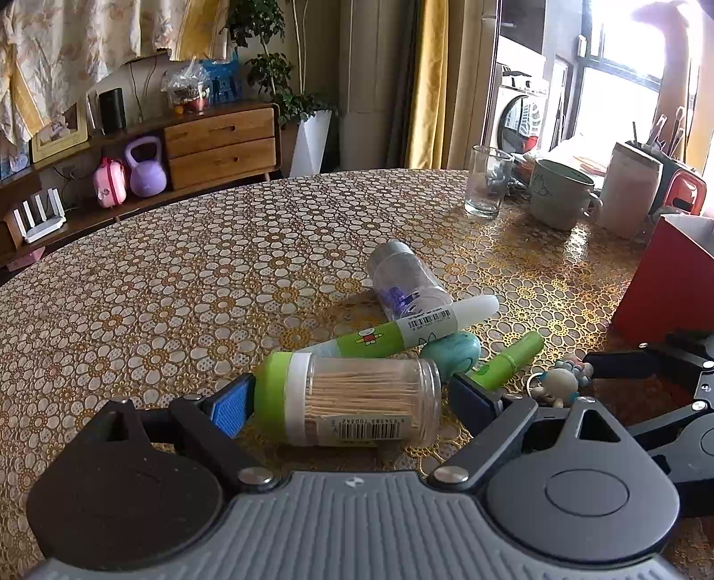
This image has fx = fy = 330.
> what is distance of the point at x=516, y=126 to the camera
That's 1.62 metres.
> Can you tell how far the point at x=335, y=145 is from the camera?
It's 1.70 metres away.
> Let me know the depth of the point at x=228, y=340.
0.20 metres from the camera.
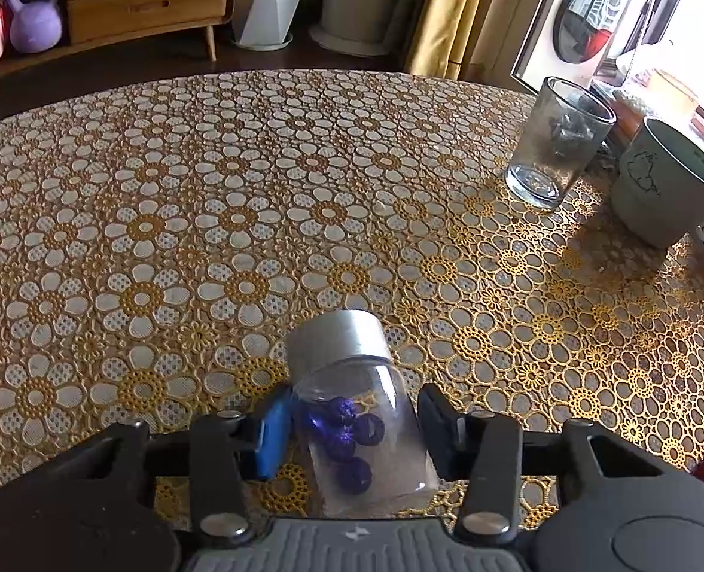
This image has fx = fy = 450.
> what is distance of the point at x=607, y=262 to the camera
That's 0.26 metres.
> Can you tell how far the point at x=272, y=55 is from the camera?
It's 1.36 metres away.
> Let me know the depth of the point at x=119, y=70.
1.14 metres from the camera.
